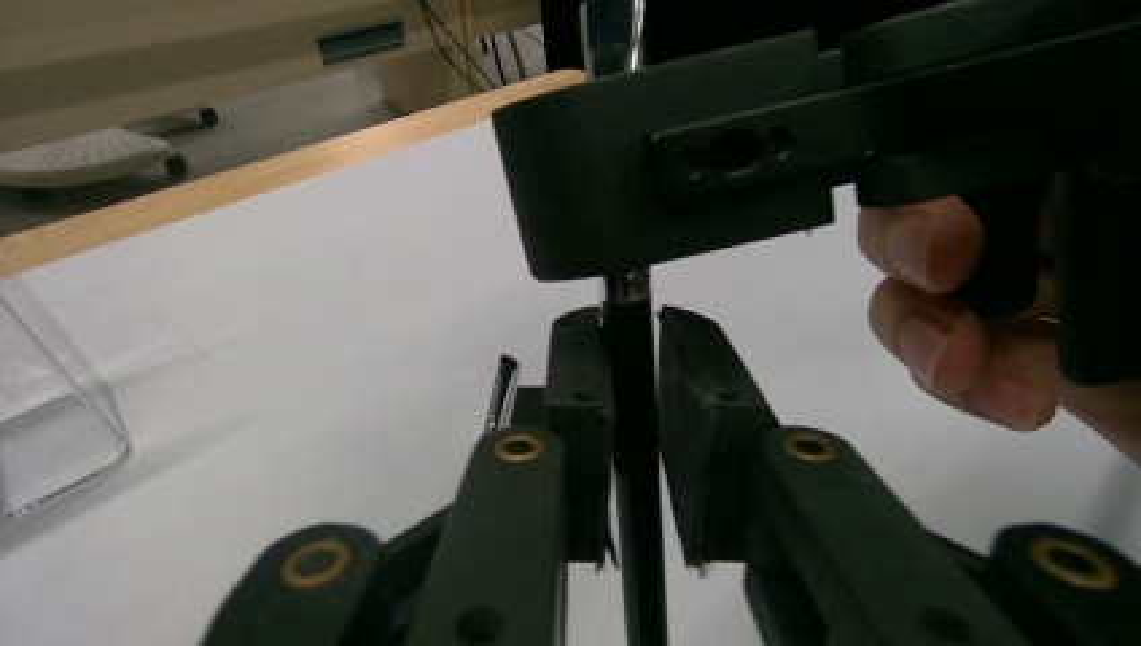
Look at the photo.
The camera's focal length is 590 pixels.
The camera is 20.2 cm above the tabletop.
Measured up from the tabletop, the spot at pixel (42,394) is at 4.7 cm.
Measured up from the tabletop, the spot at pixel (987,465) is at 0.0 cm.
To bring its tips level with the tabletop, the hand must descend 12.0 cm.
